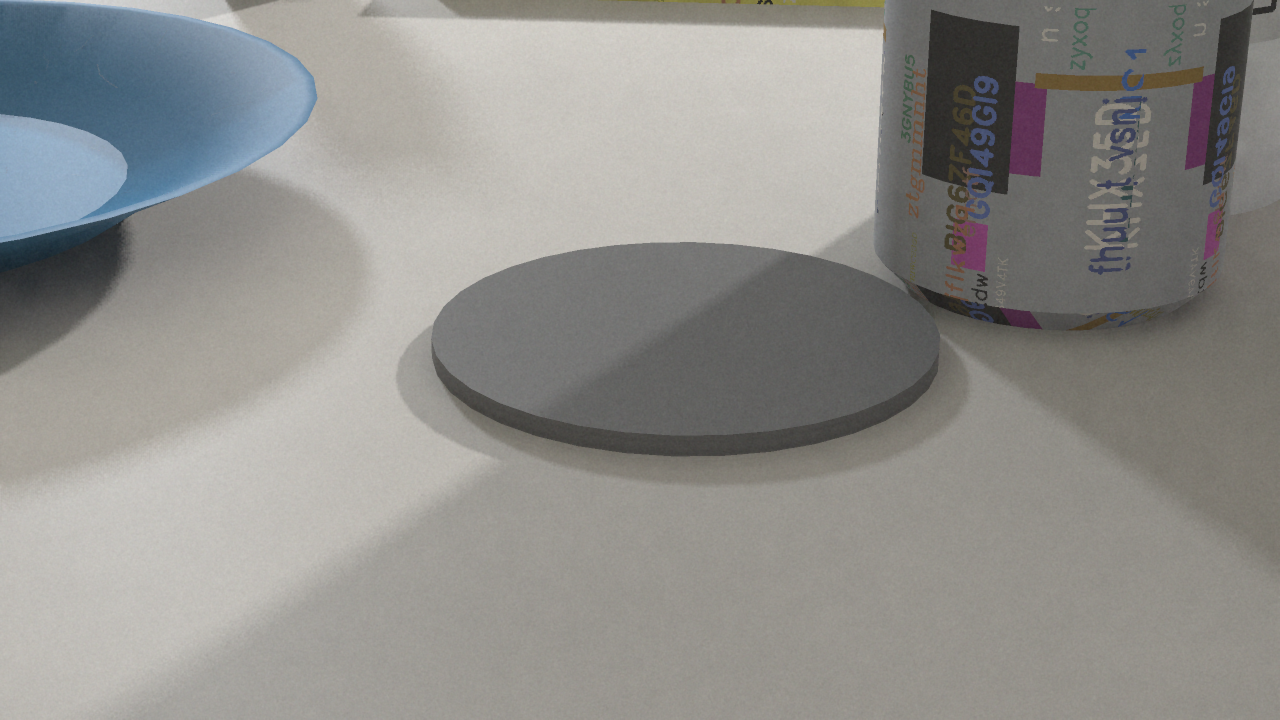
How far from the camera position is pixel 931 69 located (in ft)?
1.382

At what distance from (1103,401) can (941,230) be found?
0.051 meters

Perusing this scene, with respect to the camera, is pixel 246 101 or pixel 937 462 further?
pixel 246 101

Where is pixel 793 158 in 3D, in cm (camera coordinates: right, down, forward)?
(3.8, -4.9, 53.5)

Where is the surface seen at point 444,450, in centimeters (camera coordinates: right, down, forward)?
(-3.4, 1.6, 38.1)

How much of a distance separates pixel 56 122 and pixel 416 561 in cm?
24.9

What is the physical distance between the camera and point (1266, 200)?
1.648 feet

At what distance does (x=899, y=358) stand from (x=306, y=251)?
0.455 feet

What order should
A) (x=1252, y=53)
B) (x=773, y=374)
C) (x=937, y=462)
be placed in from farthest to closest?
(x=1252, y=53) > (x=773, y=374) > (x=937, y=462)

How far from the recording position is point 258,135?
0.489 metres

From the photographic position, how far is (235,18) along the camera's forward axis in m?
0.660

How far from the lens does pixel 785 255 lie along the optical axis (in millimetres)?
460

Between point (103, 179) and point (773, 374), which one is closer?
point (773, 374)

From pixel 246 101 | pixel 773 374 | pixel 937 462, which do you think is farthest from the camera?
pixel 246 101

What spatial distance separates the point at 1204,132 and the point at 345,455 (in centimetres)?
17.5

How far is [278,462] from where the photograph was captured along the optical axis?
0.376 metres

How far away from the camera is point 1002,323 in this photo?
43.5cm

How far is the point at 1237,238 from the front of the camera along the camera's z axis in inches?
19.00

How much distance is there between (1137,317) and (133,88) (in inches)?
10.34

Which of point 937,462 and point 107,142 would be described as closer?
point 937,462

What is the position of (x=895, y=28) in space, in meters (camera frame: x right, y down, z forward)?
(0.050, -0.065, 0.431)

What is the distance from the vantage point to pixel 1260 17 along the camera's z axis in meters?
0.480

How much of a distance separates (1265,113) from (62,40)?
30.5 centimetres
